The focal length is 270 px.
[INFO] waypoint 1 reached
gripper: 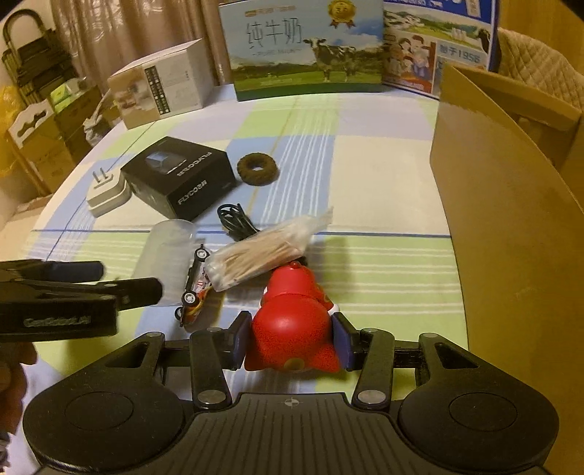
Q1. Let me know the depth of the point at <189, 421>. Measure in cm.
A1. 4.9 cm

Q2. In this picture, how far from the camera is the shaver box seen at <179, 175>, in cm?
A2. 24.1 cm

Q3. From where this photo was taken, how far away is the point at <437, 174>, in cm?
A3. 25.4 cm

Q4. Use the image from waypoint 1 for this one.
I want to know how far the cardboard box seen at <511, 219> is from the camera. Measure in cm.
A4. 11.0 cm

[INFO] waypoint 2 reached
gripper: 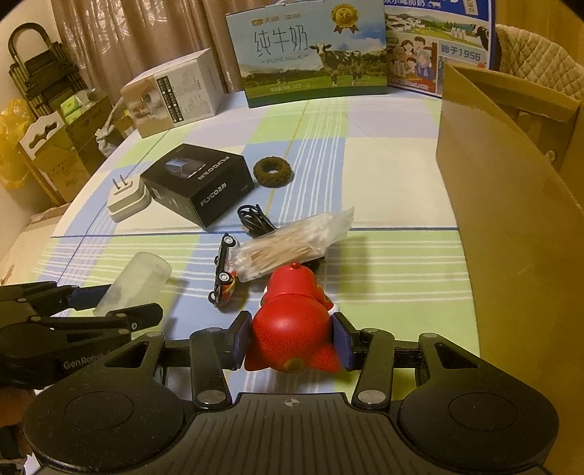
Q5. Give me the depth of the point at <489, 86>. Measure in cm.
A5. 19.2 cm

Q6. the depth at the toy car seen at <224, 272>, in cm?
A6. 20.4 cm

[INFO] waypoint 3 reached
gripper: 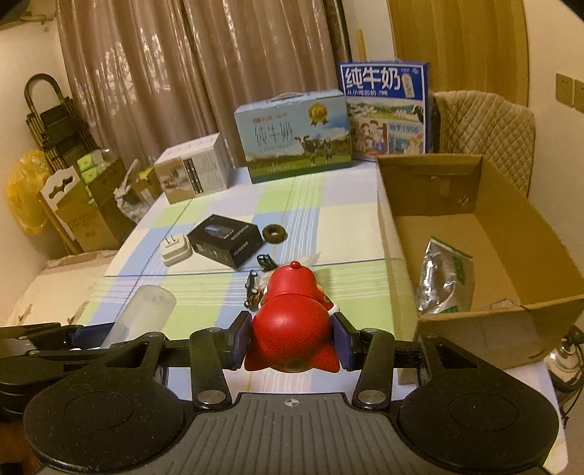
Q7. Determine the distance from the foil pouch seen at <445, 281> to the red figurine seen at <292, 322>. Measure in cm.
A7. 27.4 cm

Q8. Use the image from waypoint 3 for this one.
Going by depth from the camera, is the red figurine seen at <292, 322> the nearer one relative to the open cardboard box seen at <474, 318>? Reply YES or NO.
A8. YES

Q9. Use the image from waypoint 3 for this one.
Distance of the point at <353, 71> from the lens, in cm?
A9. 55.6 cm

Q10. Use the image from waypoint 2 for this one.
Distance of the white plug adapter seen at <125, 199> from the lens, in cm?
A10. 31.1 cm

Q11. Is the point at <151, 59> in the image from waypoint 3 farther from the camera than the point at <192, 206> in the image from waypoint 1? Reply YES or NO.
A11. YES

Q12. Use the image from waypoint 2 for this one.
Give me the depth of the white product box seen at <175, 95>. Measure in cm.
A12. 43.6 cm

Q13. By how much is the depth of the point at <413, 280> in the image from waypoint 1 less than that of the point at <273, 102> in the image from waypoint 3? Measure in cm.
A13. 40.7 cm

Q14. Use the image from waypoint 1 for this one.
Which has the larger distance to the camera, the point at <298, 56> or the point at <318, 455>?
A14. The point at <298, 56>

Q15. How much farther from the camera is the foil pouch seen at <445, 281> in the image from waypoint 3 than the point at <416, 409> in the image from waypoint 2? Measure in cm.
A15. 26.0 cm

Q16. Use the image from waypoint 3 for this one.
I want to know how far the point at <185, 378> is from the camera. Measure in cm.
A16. 32.0 cm

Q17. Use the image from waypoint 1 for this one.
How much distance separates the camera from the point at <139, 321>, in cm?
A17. 19.9 cm

